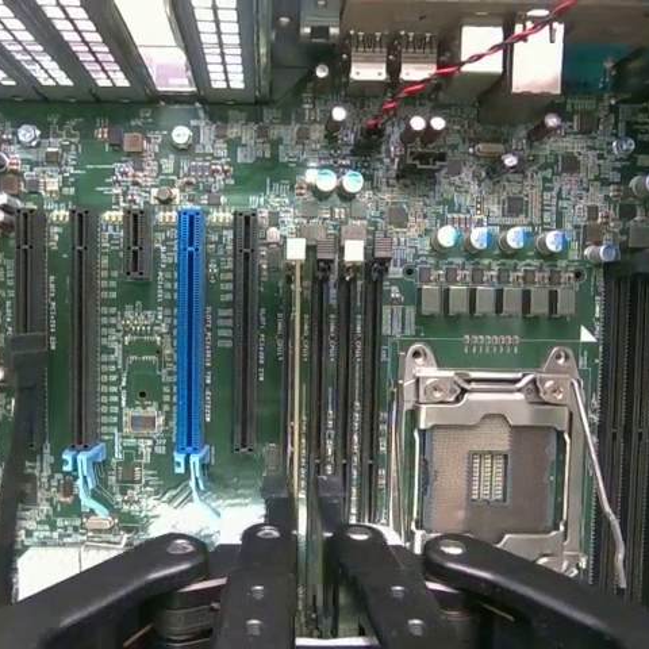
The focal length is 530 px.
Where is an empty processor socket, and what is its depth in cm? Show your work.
Location: (492, 467)
Endpoints: (413, 453), (585, 460)
Apparent size = √((585 − 413)² + (460 − 453)²) = 172 px
Physical size ≈ 6.8 cm
Depth = focal length × physical size / apparent size = 530 × 6.8 / 172 = 21.0 cm
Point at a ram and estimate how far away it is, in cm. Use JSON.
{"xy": [298, 352], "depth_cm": 20.4}
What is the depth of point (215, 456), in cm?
20.9
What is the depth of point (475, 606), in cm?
9.5
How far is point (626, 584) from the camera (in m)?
0.207
